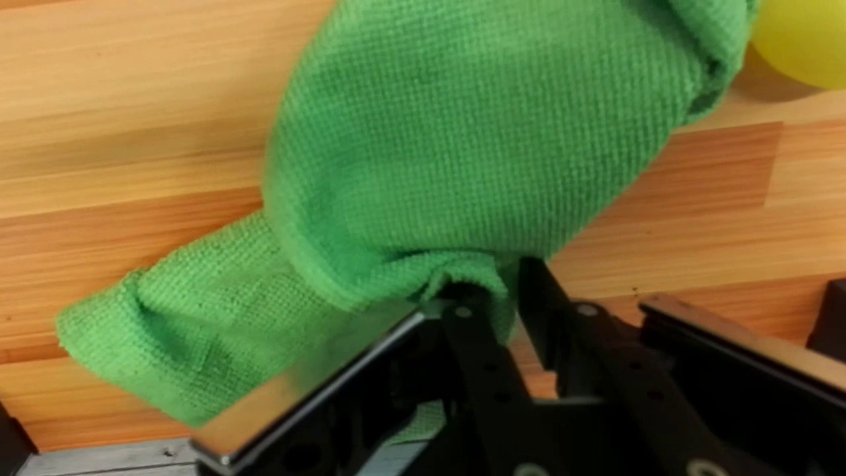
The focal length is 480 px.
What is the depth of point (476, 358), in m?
0.101
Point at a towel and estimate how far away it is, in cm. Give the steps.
Location: (480, 113)
Edge pixels: (294, 71), (513, 269)
Size in pixels = √((513 - 294)² + (269 - 71)²) = 295 px
Real size ≈ 9.0 cm
Depth = focal length × real size / size in pixels = 480 × 9.0 / 295 = 14.6 cm
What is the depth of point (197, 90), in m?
0.147
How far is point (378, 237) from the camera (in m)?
0.154
